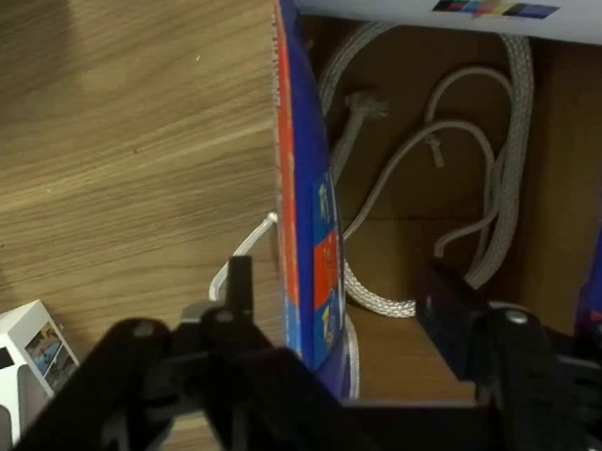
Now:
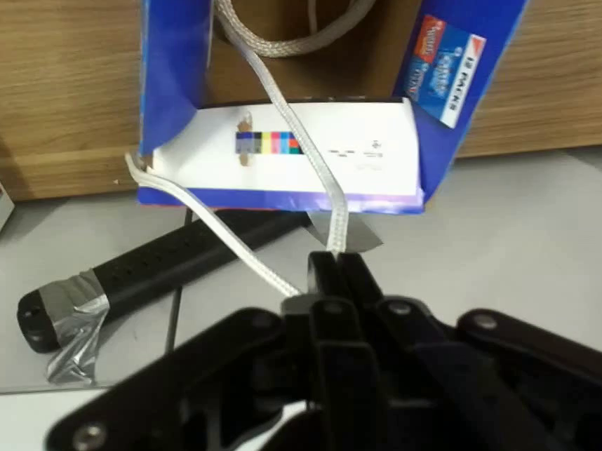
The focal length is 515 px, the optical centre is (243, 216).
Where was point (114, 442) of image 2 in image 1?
on the gripper
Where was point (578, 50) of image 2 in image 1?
out of view
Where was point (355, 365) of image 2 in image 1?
on the gripper
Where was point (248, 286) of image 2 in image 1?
out of view
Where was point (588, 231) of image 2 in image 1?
out of view
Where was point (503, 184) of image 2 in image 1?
out of view
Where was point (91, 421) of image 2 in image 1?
on the gripper
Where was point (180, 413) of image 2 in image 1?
on the gripper
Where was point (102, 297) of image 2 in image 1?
out of view
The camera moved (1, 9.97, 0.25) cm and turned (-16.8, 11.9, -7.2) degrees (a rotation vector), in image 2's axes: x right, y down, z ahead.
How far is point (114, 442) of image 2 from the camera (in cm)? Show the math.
In image 1: it moves with the camera, so can't triangulate
Depth: about 8.3 cm
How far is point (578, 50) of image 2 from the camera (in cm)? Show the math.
In image 1: out of view, so can't triangulate
Depth: about 45.8 cm
